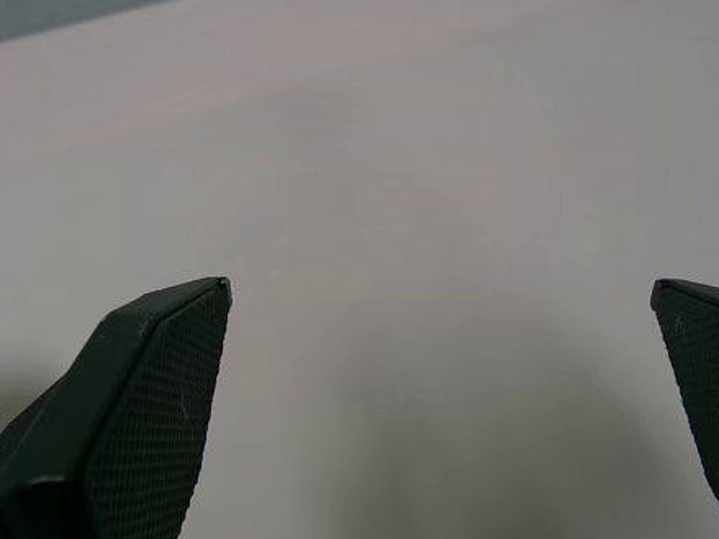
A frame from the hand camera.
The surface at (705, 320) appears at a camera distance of nine centimetres.
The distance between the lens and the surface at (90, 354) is seven centimetres.
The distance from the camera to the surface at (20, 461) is six centimetres.
